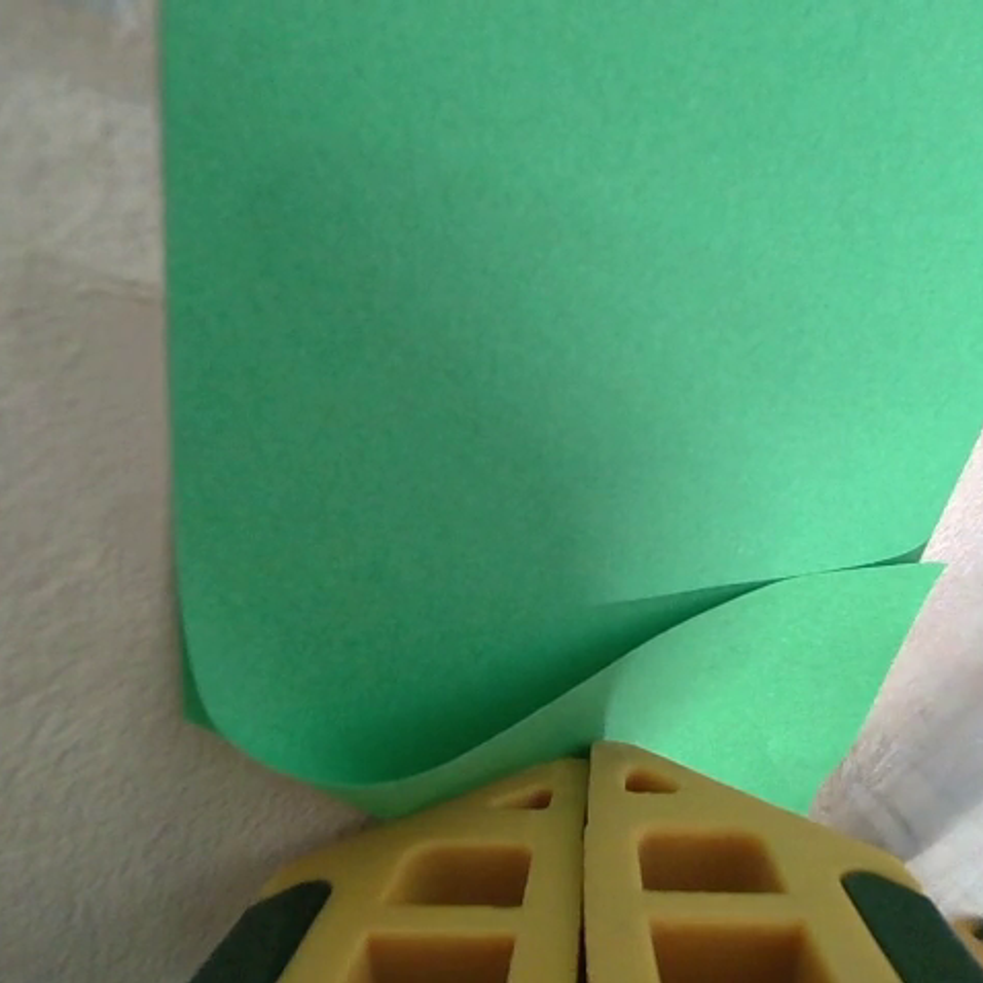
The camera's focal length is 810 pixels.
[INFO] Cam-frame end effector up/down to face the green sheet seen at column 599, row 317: Up
